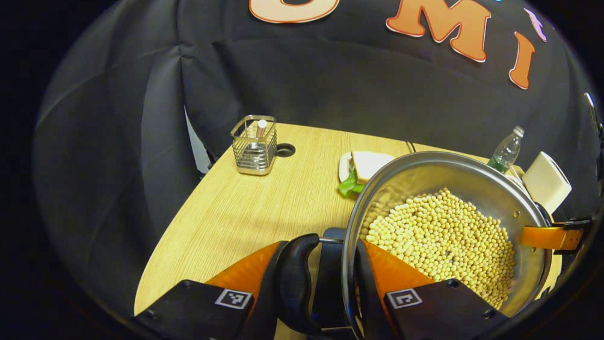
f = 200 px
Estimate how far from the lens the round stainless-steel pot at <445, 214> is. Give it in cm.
approx. 17.7 centimetres

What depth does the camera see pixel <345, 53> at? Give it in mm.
approx. 413 millimetres

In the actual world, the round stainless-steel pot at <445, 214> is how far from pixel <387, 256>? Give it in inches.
approx. 5.5 inches

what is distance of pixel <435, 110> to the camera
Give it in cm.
approx. 46.9 centimetres

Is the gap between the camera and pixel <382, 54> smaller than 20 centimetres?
no

